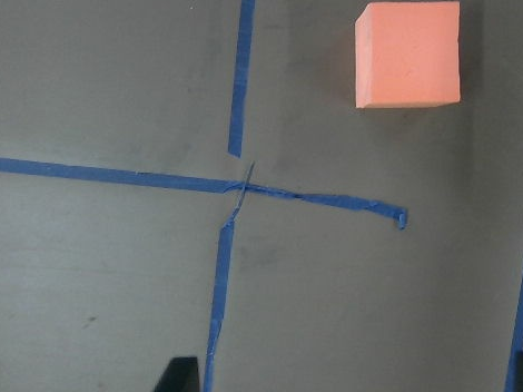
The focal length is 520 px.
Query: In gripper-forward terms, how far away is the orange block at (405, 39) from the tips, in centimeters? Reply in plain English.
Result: The along-axis distance from the fingertips to the orange block at (405, 39) works out to 17.8 cm.
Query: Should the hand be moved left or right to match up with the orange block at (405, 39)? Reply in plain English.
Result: From the hand's current position, the orange block at (405, 39) is to the right.
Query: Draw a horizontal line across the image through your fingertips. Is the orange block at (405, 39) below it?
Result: No.
